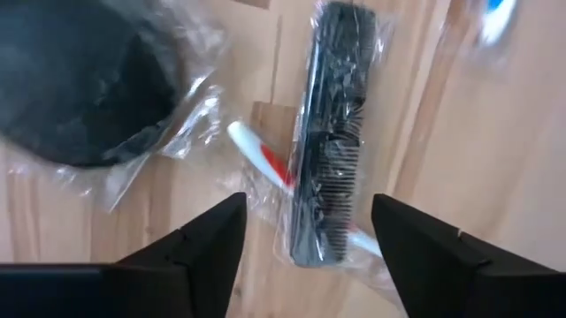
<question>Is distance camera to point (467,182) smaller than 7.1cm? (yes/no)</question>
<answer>no</answer>
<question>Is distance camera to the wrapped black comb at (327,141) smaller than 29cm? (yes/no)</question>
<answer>yes</answer>
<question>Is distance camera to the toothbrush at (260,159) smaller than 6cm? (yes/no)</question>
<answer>no</answer>
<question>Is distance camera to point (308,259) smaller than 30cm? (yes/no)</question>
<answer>yes</answer>
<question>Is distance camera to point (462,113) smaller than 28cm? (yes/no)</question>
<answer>yes</answer>
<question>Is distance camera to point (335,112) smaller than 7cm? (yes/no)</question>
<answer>no</answer>
